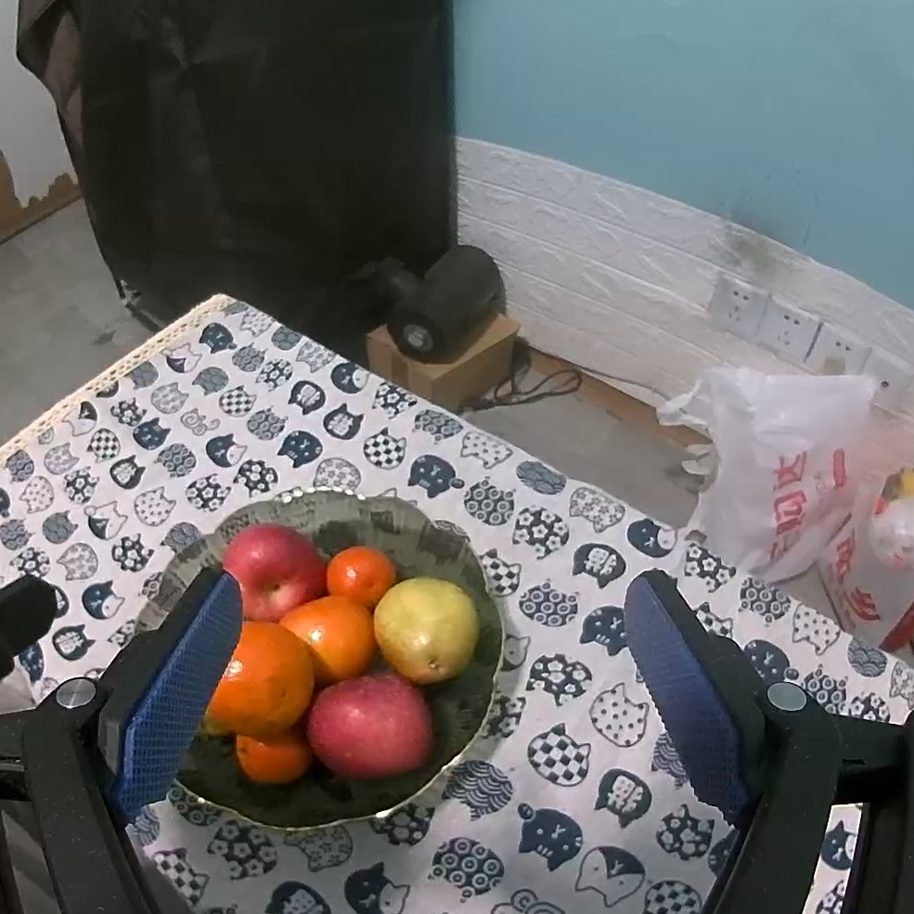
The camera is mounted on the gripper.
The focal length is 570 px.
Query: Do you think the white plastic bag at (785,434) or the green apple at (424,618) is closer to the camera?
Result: The green apple is closest.
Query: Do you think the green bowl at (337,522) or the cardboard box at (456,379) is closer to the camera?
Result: The green bowl is closest.
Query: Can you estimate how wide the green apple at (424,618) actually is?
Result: Roughly 60 mm.
